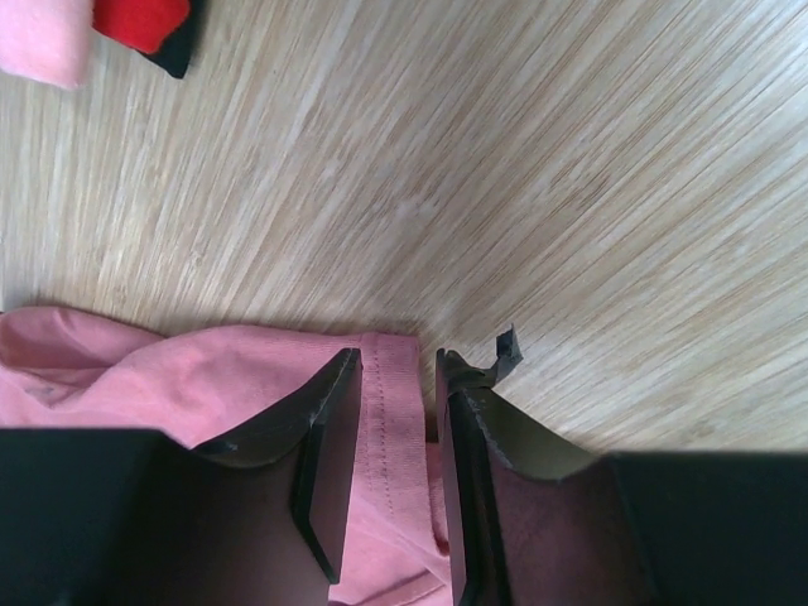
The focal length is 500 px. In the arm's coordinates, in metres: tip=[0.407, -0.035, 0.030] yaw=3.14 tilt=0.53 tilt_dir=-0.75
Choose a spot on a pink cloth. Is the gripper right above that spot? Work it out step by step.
Pink cloth: pixel (77, 369)
Spot straight below the gripper: (413, 340)
Gap right in the picture ≈ -0.158 m
Gap up in the picture ≈ -0.048 m
Picture right, in the arm's axes = (cos(yaw), sin(yaw)) = (cos(3.14), sin(3.14)) = (-1.000, 0.002)
Picture up, in the arm's axes = (-sin(yaw), cos(yaw)) = (-0.002, -1.000)
Move = gap right × picture right + gap up × picture up = -0.158 × (-1.000, 0.002) + (-0.048) × (-0.002, -1.000) = (0.158, 0.048) m
Target = tip + move = (0.407, -0.035) + (0.158, 0.048) = (0.565, 0.013) m
Length of the move = √(0.158² + 0.048²) = 0.165 m
Lined up (within 0.02 m)? 0.165 ≥ 0.02, so no
